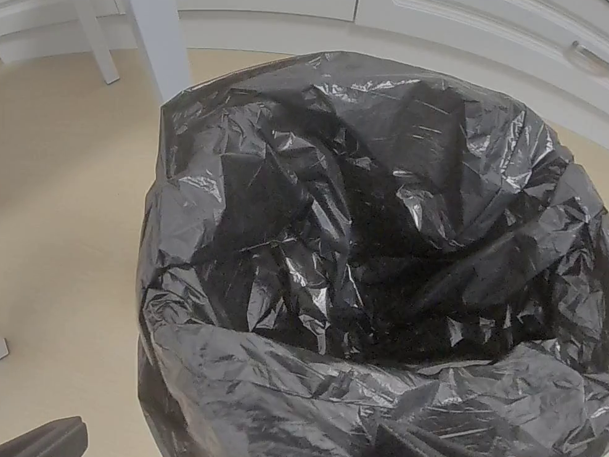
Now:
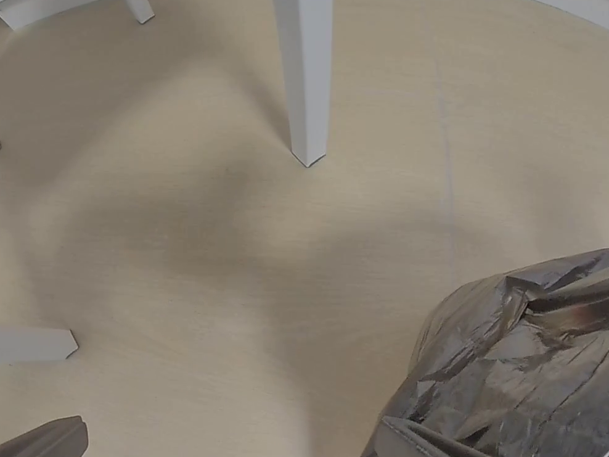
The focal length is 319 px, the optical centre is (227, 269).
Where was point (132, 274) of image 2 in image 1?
[60, 299]
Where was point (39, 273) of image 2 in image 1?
out of view
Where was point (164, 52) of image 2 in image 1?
[120, 113]
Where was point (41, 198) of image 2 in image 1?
out of view
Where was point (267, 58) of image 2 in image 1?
hidden
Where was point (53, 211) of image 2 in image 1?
[7, 237]
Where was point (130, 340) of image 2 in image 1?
[50, 352]
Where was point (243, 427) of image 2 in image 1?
[129, 434]
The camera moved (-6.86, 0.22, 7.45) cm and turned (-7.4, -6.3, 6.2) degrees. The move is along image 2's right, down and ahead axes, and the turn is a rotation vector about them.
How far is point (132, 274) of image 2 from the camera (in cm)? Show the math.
In image 1: (60, 299)
Lens distortion: too large to triangulate
Depth by eye ~ 33.5 cm
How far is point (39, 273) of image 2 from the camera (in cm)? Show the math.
In image 1: out of view, so can't triangulate
Depth by eye ~ 36.7 cm
